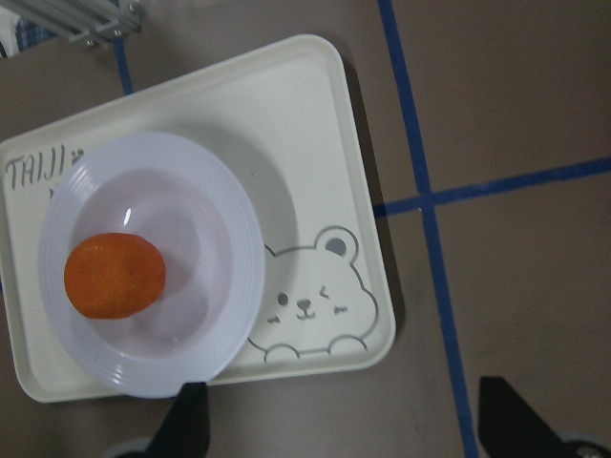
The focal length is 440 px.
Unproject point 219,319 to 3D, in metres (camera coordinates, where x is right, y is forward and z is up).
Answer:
(-0.075, 0.375, -0.076)

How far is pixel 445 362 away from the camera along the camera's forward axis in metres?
0.33

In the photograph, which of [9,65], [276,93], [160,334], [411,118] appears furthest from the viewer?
[9,65]

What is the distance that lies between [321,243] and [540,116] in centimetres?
18.0

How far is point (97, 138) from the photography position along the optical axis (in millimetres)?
418

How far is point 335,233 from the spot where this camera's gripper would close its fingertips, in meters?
0.20

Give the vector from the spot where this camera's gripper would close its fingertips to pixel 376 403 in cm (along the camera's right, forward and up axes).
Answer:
(4.1, 18.1, -7.6)

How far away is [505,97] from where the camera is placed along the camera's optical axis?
1.022ft

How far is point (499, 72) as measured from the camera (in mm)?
312

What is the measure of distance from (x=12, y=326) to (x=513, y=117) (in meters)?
0.49

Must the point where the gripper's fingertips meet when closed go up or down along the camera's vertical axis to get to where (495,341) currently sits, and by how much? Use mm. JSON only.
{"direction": "down", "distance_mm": 22}

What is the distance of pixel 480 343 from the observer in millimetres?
318

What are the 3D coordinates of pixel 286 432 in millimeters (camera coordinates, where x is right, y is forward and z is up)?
(-17, 363, -167)

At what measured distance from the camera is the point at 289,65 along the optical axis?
1.178 ft

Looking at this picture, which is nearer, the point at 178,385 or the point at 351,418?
the point at 351,418

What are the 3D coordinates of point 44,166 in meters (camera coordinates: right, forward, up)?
(-0.260, 0.437, 0.062)

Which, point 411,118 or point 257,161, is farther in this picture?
point 257,161

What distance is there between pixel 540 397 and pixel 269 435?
0.688 ft

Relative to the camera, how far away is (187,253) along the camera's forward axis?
389mm

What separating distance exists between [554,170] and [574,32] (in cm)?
9.3

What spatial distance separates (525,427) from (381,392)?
23.8 centimetres

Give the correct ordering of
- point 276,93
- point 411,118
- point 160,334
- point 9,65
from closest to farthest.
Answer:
point 411,118 < point 276,93 < point 160,334 < point 9,65

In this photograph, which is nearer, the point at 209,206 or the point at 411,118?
the point at 411,118

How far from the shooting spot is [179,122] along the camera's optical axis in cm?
39.1

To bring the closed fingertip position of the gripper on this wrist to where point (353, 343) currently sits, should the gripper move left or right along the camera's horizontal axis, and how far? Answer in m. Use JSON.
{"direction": "right", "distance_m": 0.024}

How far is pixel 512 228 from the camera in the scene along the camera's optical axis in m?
0.31

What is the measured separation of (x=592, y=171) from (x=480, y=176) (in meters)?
0.07
